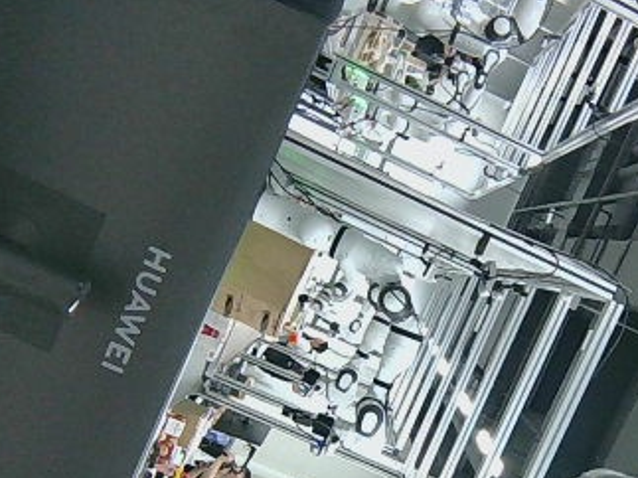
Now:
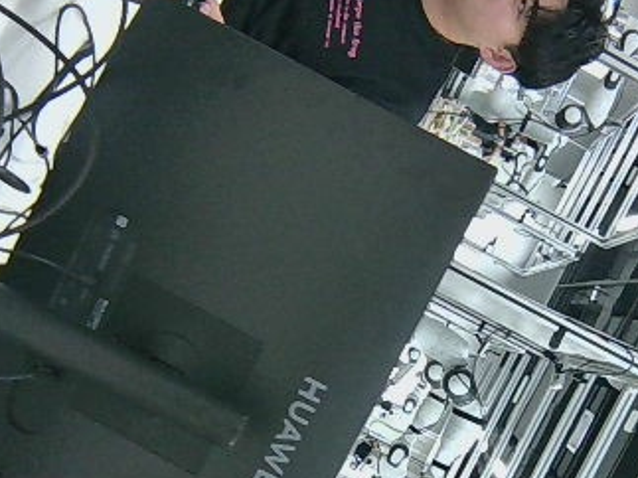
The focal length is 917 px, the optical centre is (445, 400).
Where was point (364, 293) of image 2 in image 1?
[203, 159]
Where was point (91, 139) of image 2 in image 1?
out of view
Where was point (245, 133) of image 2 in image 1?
[71, 1]
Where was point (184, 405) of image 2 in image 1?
[19, 274]
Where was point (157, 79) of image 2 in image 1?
out of view
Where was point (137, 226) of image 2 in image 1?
out of view
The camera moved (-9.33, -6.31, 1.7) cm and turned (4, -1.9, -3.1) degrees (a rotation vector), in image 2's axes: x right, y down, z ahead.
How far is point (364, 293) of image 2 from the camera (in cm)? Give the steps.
In image 1: (203, 159)
Lens distortion: small
Corrected for the turn = (203, 159) rotated by (-4, 1.9, 3.1) degrees = (250, 216)
Shift in x = 250 - 364 = -114 px
Pixels from centre = 250 - 445 = -195 px
Depth = (focal length * move right - pixels from centre * move ahead) / shift = (917 * (-9.33) - (-195) * 1.7) / (-114) = (-8555.61 - (-331.5)) / (-114) = -8224.11 / (-114) = 72.1 cm
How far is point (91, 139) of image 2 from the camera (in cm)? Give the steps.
In image 1: out of view, so can't triangulate
Depth by eye ≈ 72.4 cm
